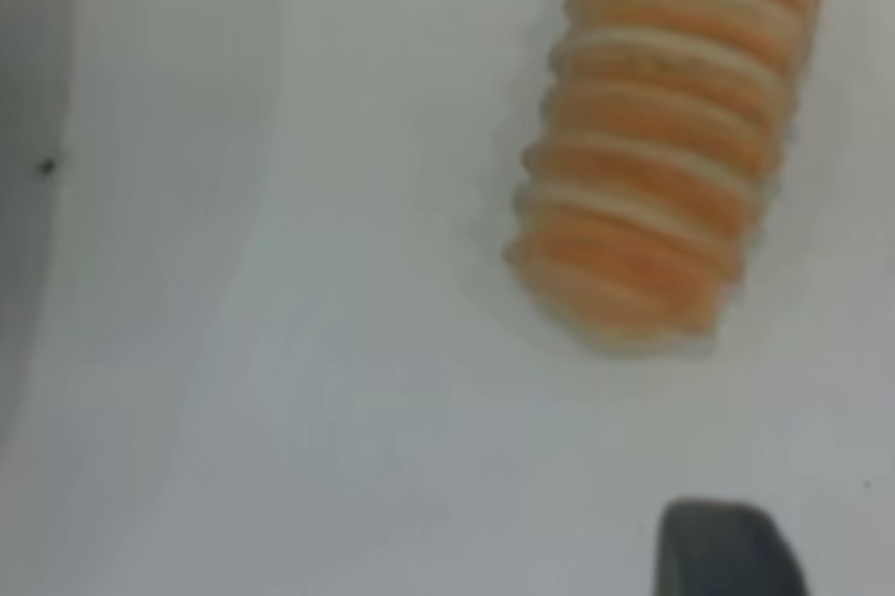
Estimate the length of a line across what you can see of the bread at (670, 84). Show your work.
True span ≈ 5.9 cm
Opposite edges: (556, 53), (787, 117)
Apparent span = sqrt((787 - 556)^2 + (117 - 53)^2) = 240 px
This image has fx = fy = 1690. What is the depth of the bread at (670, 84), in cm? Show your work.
Distance = focal length * true span / apparent span = 1690 * 5.9 / 240 = 41.5 cm
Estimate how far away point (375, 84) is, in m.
0.480
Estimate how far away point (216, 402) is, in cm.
44.8
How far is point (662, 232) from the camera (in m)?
0.402
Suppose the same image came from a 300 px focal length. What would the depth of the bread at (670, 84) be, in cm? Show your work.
Distance = focal length * true span / apparent span = 300 * 5.9 / 240 = 7.4 cm
